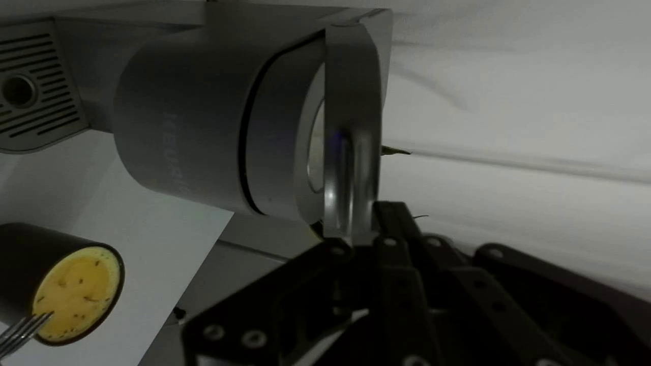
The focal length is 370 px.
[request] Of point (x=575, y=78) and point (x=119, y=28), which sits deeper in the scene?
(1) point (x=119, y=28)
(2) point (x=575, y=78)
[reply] 2
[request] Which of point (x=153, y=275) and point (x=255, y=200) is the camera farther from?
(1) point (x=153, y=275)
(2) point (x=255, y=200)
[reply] 1
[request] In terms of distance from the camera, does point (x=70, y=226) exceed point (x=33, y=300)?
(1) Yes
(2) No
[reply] 1
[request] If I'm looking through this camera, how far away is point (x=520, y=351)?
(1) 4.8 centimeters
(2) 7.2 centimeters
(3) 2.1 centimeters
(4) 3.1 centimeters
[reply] 2
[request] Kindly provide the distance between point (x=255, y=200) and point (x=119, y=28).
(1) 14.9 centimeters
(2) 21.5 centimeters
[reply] 2
